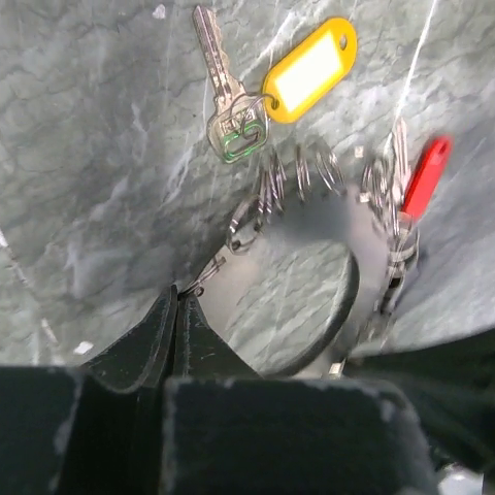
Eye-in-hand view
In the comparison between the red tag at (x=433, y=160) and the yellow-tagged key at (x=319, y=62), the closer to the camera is the yellow-tagged key.
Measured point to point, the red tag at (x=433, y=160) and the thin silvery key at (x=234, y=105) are 5.0 in apart.
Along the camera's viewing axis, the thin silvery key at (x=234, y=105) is 5.8 in out.
